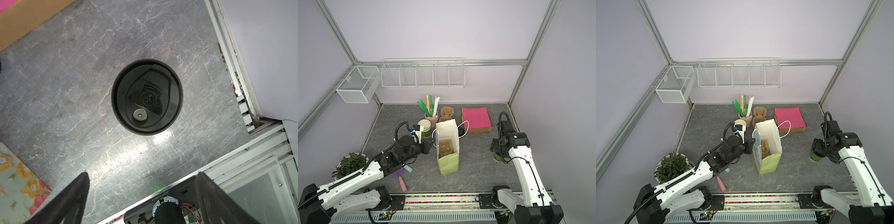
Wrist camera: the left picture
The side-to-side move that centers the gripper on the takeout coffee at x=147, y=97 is 0.8 cm right.
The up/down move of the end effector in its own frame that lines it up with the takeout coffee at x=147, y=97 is 3.4 cm up.
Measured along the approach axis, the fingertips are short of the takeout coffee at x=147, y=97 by 6.9 cm.
